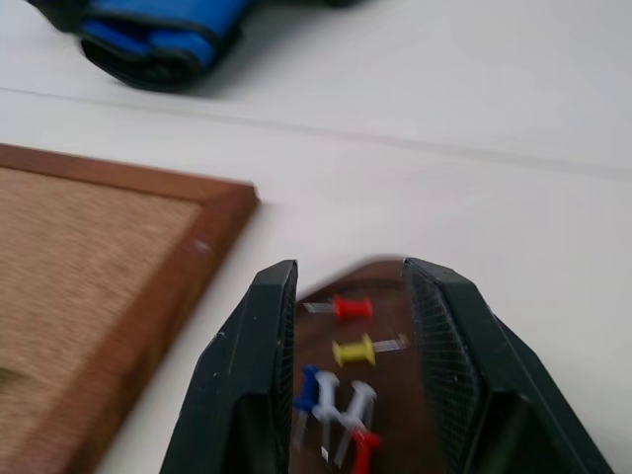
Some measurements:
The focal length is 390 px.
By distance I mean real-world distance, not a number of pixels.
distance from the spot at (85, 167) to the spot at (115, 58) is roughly 13.3 cm
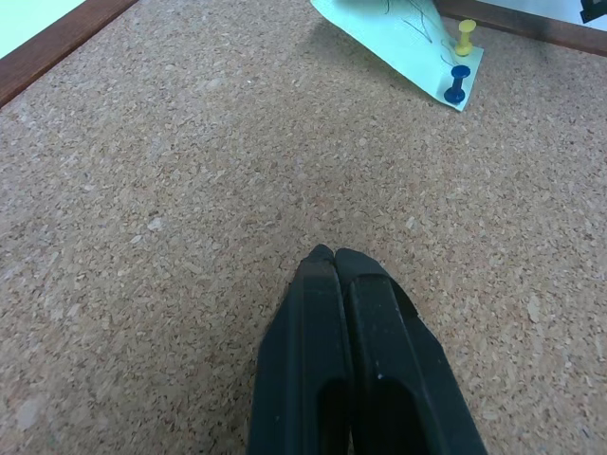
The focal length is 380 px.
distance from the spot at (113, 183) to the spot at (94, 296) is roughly 3.8 cm
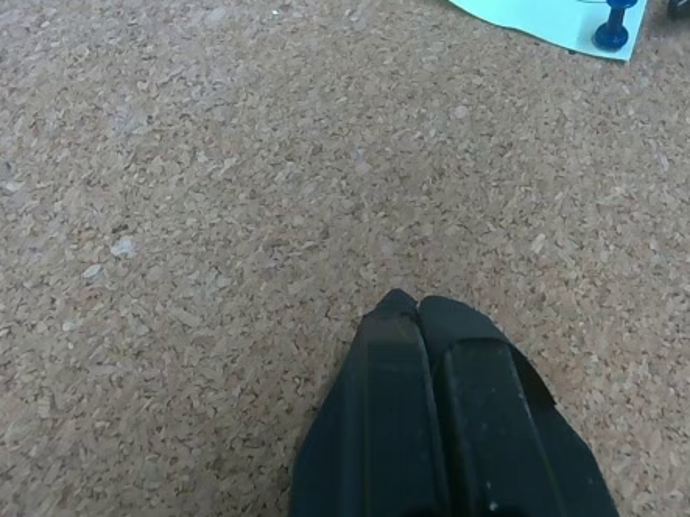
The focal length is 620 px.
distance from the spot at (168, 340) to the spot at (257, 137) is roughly 4.7 cm
